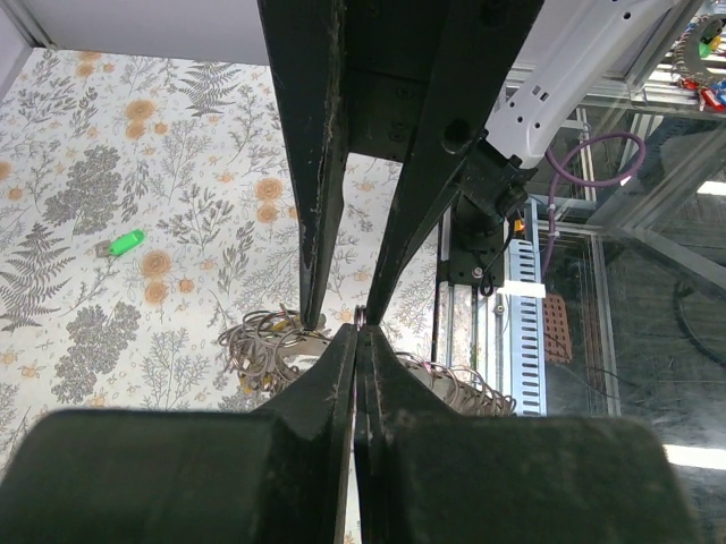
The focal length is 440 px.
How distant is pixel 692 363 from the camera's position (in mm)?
544

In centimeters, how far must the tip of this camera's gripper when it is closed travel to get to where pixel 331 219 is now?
4.2

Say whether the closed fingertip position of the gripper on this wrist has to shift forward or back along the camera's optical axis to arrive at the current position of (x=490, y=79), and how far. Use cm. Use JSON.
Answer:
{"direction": "back", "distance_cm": 3.8}

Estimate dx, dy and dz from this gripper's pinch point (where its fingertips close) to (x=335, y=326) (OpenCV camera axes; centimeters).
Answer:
(-3.4, 4.1, 39.3)

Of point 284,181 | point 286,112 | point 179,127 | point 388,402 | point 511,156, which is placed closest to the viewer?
point 388,402

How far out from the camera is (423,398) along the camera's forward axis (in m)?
0.083

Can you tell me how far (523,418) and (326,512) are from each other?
0.039 m

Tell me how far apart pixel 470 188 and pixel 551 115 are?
0.362ft

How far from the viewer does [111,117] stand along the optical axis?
2.232 ft

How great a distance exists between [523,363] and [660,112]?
1.627ft

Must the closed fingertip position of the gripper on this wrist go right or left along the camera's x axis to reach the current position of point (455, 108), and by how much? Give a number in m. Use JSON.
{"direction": "right", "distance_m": 0.028}

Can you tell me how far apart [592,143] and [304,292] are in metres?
0.656

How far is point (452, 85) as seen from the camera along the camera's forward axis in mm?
115

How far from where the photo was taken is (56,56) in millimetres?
737

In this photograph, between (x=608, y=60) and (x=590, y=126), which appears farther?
(x=590, y=126)

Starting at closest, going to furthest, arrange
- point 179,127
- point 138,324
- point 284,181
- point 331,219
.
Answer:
point 331,219, point 138,324, point 284,181, point 179,127

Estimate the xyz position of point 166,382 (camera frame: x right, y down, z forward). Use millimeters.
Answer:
(-234, 122, 513)

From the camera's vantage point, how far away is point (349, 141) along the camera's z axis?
0.174m

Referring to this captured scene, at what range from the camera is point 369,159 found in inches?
25.52

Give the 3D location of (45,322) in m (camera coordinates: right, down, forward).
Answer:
(-0.398, 0.055, 0.543)

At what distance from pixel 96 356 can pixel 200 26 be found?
21.59 inches

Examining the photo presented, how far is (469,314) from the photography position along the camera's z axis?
0.550 metres

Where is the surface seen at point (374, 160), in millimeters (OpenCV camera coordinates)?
(13, -173, 647)

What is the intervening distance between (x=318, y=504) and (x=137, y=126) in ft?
2.476

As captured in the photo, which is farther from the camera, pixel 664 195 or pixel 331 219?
pixel 664 195

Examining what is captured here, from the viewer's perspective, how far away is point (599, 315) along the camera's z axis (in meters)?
0.574

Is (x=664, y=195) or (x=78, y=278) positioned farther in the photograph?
(x=664, y=195)
